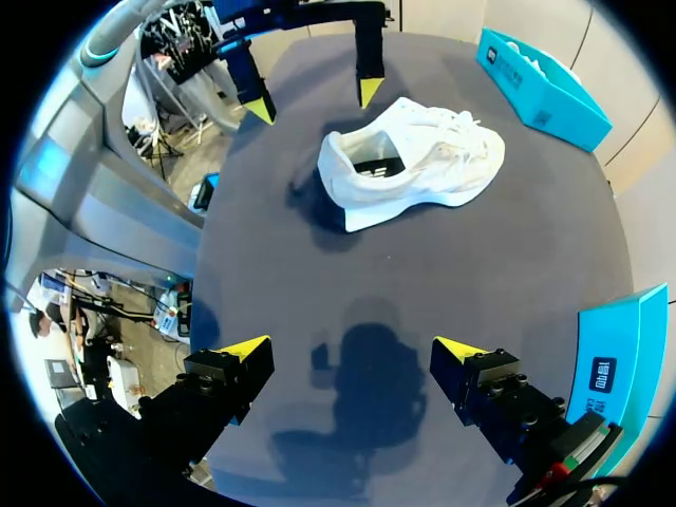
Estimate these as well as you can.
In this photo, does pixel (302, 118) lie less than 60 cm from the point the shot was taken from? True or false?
true
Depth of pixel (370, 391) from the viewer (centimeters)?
It's roughly 23.7 cm from the lens.
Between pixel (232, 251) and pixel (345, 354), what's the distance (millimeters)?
They're about 221 mm apart.
